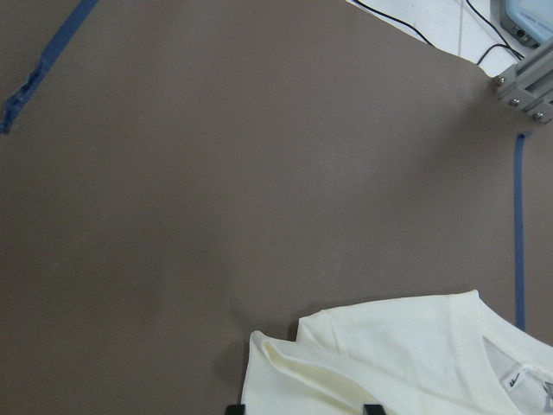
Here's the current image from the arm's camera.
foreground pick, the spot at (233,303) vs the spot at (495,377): the spot at (233,303)
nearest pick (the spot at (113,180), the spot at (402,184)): the spot at (113,180)
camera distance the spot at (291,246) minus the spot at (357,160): -48 mm
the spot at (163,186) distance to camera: 261 mm
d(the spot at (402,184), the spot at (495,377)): 160 mm
